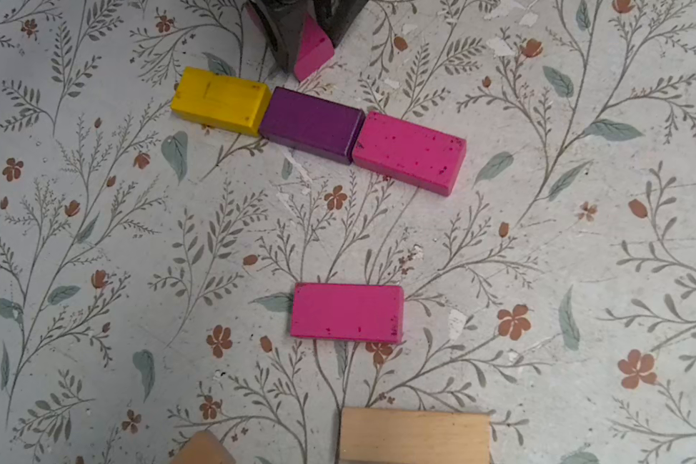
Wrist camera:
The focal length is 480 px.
Tell me how wide the purple block near (309, 124) is. Answer in inches. Use a full sentence. A grasp on the purple block near (309, 124) requires a jaw opening of about 1.2 inches.
Need to know how long the magenta block near (338, 311) is before moving on. Answer in inches. Use a full sentence. The true length of the magenta block near (338, 311), not its pixel size, is 2.4 inches.
Give me a length estimate for the purple block near (309, 124). Answer in inches. Use a full sentence. The real-world length of the purple block near (309, 124) comes to approximately 2.3 inches.
